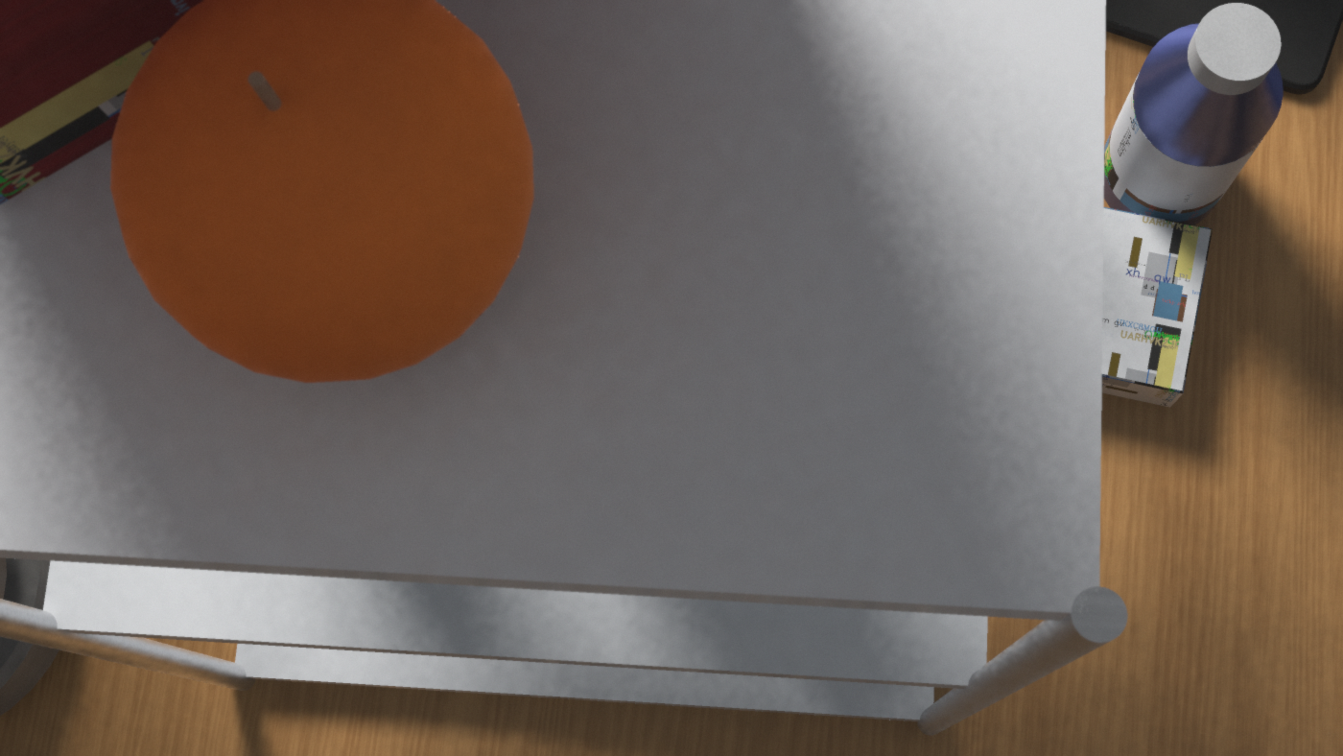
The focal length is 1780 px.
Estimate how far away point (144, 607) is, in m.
0.540
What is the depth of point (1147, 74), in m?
0.675
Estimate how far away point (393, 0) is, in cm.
30.5
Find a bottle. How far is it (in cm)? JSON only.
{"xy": [1194, 115], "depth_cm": 66.0}
